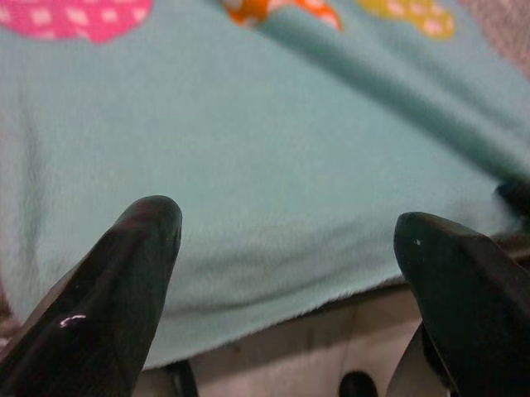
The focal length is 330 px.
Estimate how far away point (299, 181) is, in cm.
20.3
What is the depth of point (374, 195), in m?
0.213
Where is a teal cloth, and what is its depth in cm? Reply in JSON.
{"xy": [291, 132], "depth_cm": 21.9}
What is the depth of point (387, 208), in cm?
21.1
